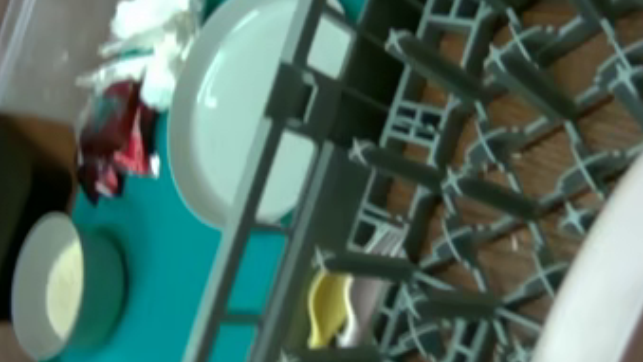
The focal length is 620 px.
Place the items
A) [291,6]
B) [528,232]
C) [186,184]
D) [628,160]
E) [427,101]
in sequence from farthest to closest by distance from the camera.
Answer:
[186,184] → [291,6] → [427,101] → [528,232] → [628,160]

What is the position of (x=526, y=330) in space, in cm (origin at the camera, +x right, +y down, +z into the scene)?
(10.1, 7.4, 29.2)

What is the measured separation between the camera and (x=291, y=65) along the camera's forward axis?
0.31m

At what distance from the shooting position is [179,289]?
0.49 m

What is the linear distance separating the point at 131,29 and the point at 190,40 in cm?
4.9

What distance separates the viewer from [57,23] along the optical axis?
560mm

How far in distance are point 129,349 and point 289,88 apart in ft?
1.01

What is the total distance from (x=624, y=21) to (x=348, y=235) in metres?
0.18

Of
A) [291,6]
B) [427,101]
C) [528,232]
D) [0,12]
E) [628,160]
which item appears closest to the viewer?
[628,160]

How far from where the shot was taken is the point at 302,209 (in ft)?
1.11

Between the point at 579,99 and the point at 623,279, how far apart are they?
0.22 m

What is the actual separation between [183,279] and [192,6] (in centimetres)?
21.3

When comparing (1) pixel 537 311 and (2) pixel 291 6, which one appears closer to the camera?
(1) pixel 537 311

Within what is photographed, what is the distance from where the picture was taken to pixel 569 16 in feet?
1.02

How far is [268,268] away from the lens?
429 mm

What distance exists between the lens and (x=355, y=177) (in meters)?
0.35

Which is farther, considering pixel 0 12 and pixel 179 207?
pixel 0 12

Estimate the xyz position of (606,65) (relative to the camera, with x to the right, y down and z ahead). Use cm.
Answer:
(13.0, -5.3, 27.6)

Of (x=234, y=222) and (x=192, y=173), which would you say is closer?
(x=234, y=222)

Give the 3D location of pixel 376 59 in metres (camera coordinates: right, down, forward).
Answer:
(0.031, -0.066, 0.345)

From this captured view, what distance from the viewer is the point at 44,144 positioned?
2.250 ft

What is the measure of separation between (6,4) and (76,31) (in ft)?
0.99

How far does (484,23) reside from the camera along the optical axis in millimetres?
335
